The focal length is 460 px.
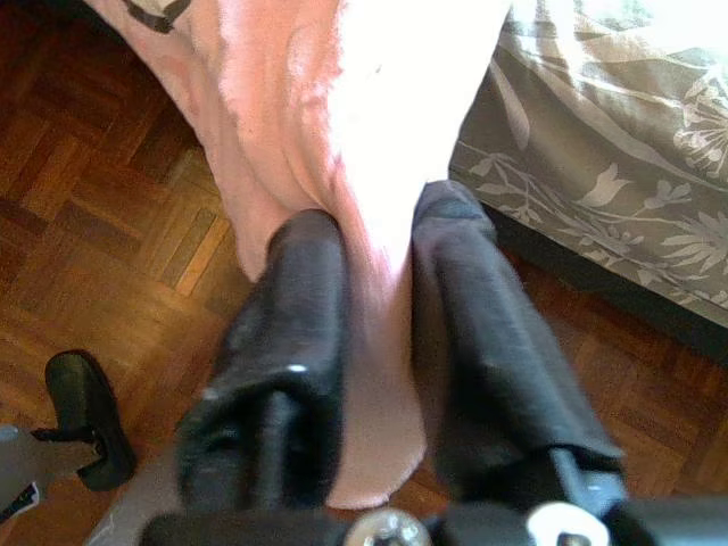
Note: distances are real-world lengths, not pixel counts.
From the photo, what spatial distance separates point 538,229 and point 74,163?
2.180 feet

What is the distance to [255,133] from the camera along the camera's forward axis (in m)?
0.096

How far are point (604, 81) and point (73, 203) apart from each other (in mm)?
702

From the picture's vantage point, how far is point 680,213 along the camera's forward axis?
397mm

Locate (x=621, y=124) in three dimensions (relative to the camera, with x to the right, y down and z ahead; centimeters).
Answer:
(19.9, -11.1, 33.9)

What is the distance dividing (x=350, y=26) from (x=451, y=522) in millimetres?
80

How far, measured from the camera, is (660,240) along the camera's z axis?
1.435ft

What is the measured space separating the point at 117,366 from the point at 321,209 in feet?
2.295

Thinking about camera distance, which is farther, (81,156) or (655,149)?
(81,156)

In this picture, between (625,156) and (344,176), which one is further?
(625,156)

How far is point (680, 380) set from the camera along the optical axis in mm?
736

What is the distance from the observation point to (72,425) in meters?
0.621

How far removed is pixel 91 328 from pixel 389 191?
72.0 centimetres

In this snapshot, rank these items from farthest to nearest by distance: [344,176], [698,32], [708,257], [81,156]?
[81,156], [708,257], [698,32], [344,176]

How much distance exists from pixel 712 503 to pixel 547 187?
405 mm

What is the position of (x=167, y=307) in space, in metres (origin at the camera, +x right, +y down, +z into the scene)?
(-0.287, 0.056, 0.673)

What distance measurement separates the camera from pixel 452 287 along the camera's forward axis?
6.4 cm

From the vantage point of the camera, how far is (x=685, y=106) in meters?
0.319

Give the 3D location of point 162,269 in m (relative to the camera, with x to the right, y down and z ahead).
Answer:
(-0.297, -0.001, 0.676)

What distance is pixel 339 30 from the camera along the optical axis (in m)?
0.078

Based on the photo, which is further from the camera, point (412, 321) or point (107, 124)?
point (107, 124)

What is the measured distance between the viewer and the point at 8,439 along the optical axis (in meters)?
0.460

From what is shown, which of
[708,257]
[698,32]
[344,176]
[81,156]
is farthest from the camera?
[81,156]
